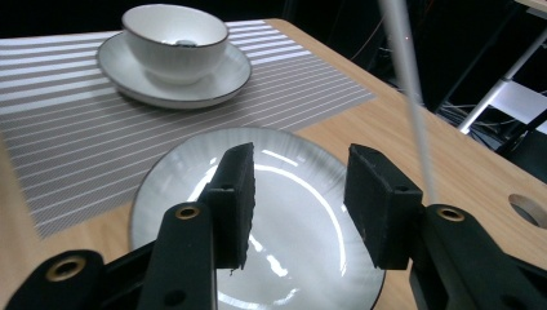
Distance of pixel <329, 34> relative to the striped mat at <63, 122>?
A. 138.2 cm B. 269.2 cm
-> A.
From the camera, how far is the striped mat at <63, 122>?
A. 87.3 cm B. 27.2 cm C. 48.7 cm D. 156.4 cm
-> B.
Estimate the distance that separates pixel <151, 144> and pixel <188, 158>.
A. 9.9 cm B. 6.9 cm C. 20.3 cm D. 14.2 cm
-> B.
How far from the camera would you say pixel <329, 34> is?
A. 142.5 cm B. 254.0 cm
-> A.
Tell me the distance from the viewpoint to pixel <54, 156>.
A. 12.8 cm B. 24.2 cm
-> B.
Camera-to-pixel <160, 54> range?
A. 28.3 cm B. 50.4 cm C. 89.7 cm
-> A.
